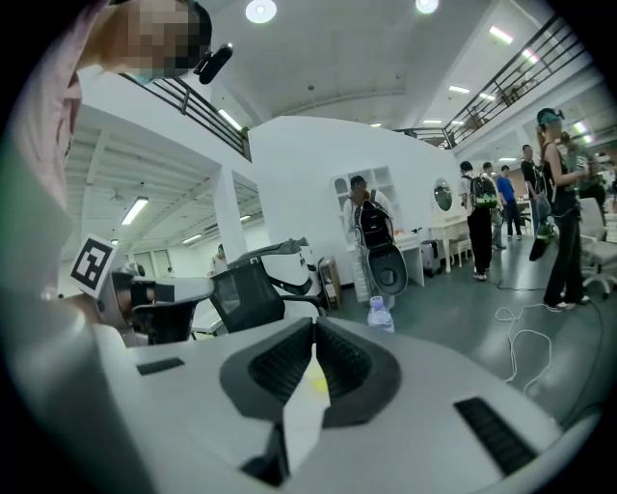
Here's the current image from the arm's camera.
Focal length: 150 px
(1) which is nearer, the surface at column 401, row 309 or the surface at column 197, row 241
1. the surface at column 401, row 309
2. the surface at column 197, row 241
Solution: 1.
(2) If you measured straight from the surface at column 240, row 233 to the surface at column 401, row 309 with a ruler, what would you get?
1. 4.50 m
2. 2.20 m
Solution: 2.
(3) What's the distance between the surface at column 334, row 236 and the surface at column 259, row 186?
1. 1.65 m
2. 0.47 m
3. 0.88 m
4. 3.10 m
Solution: 1.
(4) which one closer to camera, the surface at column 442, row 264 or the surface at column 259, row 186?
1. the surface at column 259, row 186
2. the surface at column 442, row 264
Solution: 2.
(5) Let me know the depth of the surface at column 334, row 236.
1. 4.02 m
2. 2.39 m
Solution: 2.
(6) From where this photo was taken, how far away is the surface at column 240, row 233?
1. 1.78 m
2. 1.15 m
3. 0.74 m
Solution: 1.
